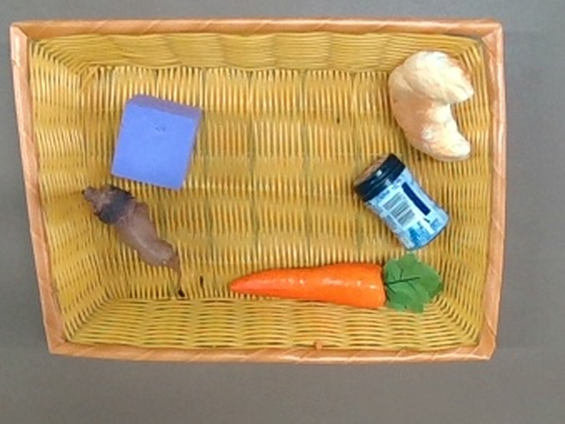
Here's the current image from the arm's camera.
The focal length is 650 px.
The yellow basket located at x=289, y=92 is approximately 39.5 cm in width.
The distance from the camera to the purple block located at x=155, y=139 is 52.6 cm.
